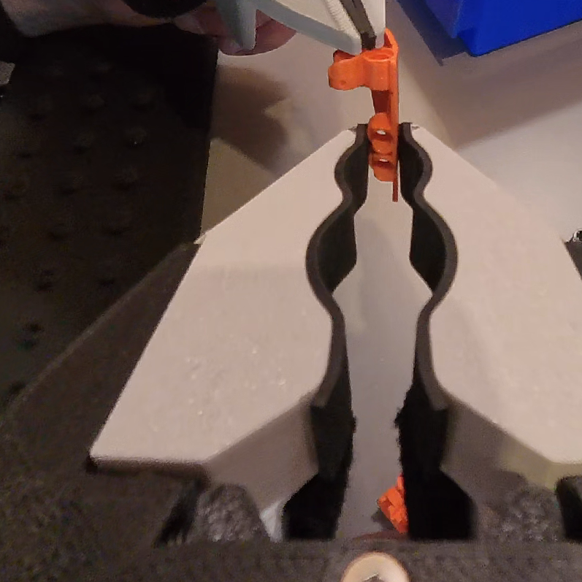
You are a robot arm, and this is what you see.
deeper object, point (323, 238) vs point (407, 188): Point (407, 188)
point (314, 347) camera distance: 8 cm
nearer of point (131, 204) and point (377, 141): Point (377, 141)
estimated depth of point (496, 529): 6 cm
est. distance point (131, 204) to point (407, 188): 16 cm
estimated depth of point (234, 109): 29 cm
